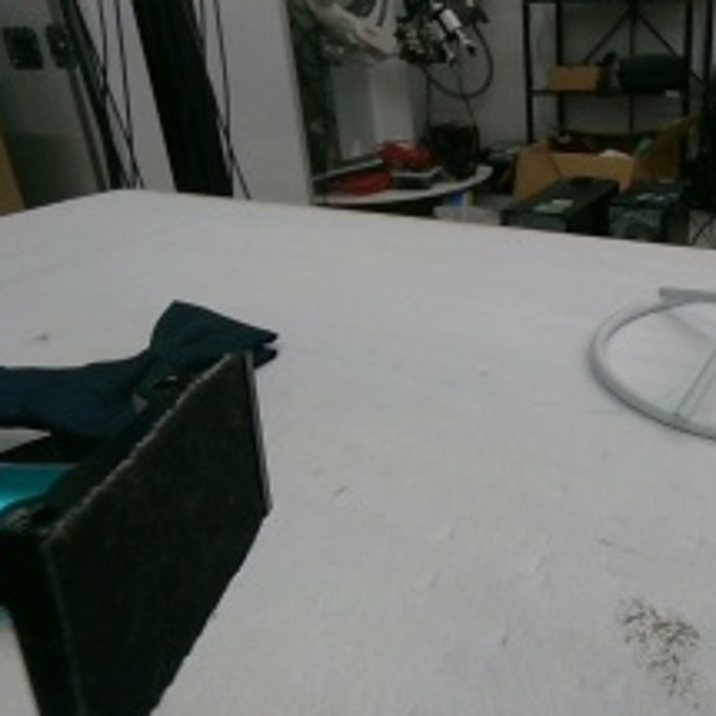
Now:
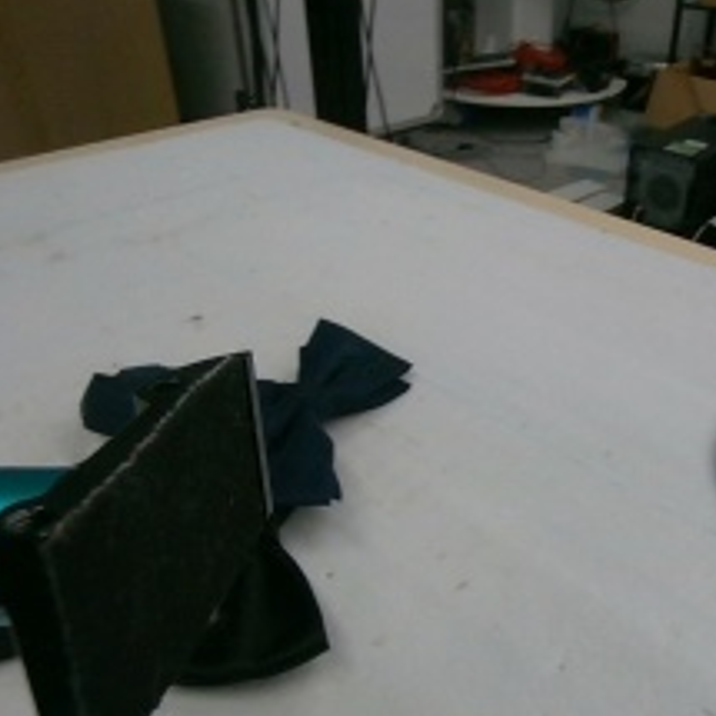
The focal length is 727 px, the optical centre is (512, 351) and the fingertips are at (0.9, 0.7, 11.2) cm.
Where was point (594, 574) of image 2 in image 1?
[478, 460]
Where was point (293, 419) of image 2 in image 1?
[145, 370]
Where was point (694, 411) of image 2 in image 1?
[565, 332]
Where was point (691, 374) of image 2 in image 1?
[559, 308]
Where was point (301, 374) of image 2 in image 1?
[153, 342]
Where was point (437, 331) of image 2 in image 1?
[303, 312]
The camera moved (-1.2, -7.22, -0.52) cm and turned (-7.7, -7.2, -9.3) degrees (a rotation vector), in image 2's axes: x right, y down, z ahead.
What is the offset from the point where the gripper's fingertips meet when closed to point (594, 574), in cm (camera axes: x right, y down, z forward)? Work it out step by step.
Match in image 1: (478, 460)
Lens distortion: small
Corrected for the turn = (478, 460) rotated by (7.7, 7.2, 9.3) degrees = (560, 362)
Disparity in y = 362 - 574 = -212 px
Pixels from centre = 362 - 351 = 11 px
Depth = (focal length * move down - pixels from centre * move ahead) / disparity = (727 * (-7.22) - 11 * (-0.52)) / (-212) = (-5248.94 - (-5.72)) / (-212) = -5243.22 / (-212) = 24.7 cm
Right of the camera = (x - centre x) * depth / focal length = (594 - 512) * 24.7 / 727 = 2.8 cm
Down from the camera = (y - centre y) * depth / focal length = (574 - 351) * 24.7 / 727 = 7.6 cm
From the fingertips = (right, down, depth) - fingertips = (2.8, 7.6, 24.7) - (0.9, 0.7, 11.2) = (1.9, 6.9, 13.5) cm
Would closing now pinch that exact spot? no
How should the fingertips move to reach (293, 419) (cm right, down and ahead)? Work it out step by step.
Match in image 1: (145, 370)
Lens distortion: small
Corrected for the turn = (145, 370) rotated by (7.7, 7.2, 9.3) degrees = (259, 224)
Disparity in y = 224 - 419 = -195 px
Pixels from centre = 224 - 351 = -127 px
Depth = (focal length * move down - pixels from centre * move ahead) / disparity = (727 * (-7.22) - (-127) * (-0.52)) / (-195) = (-5248.94 - 66.04) / (-195) = -5314.98 / (-195) = 27.3 cm
Right of the camera = (x - centre x) * depth / focal length = (293 - 512) * 27.3 / 727 = -8.2 cm
Down from the camera = (y - centre y) * depth / focal length = (419 - 351) * 27.3 / 727 = 2.6 cm
From the fingertips = (right, down, depth) - fingertips = (-8.2, 2.6, 27.3) - (0.9, 0.7, 11.2) = (-9.1, 1.9, 16.1) cm
Would closing now pinch that exact spot? no
